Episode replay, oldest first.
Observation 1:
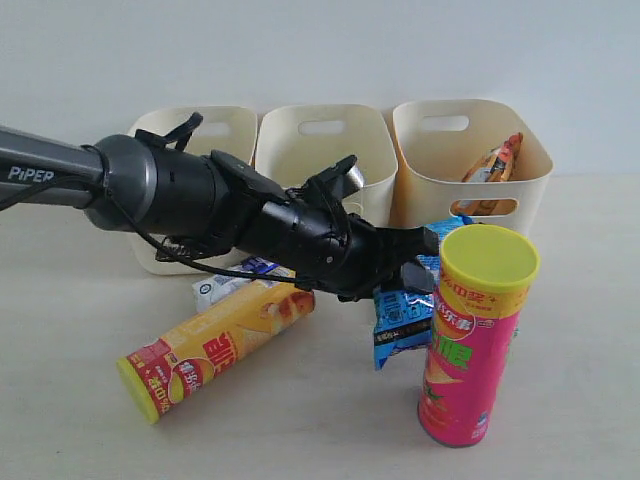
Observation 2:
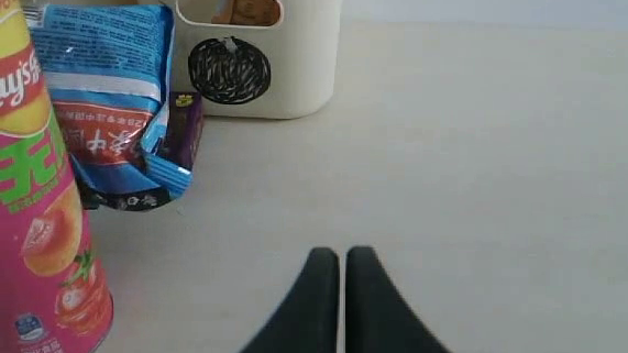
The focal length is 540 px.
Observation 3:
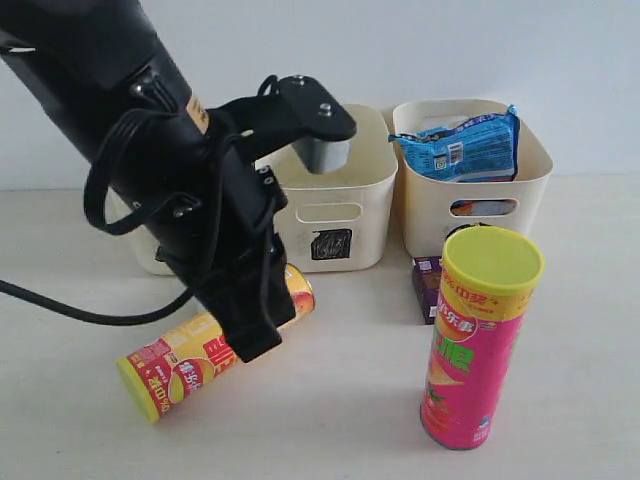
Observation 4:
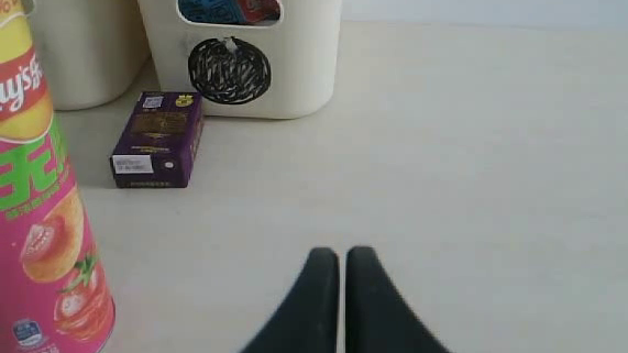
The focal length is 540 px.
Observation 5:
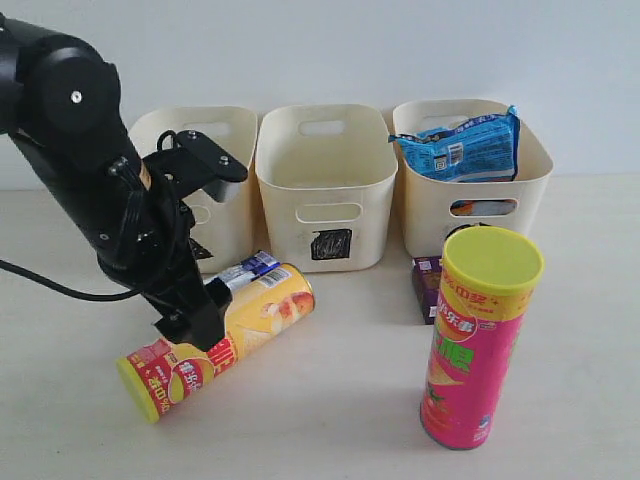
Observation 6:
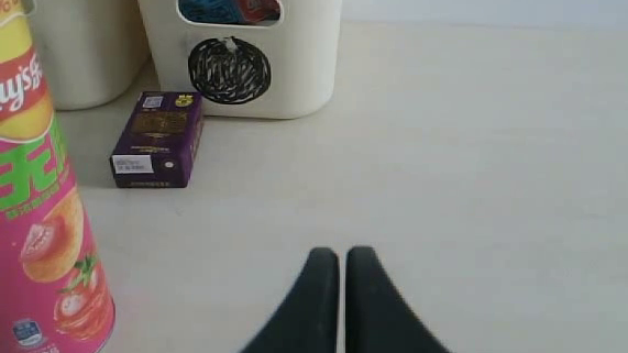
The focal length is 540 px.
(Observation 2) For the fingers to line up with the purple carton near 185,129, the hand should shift 12 cm left.
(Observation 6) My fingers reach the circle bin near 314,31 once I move 2 cm left, 0 cm up and 33 cm forward.
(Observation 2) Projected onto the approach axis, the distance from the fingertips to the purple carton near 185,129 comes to 29 cm.
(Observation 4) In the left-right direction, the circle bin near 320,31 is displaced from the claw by 2 cm left.
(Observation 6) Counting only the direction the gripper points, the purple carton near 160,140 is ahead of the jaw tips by 27 cm.
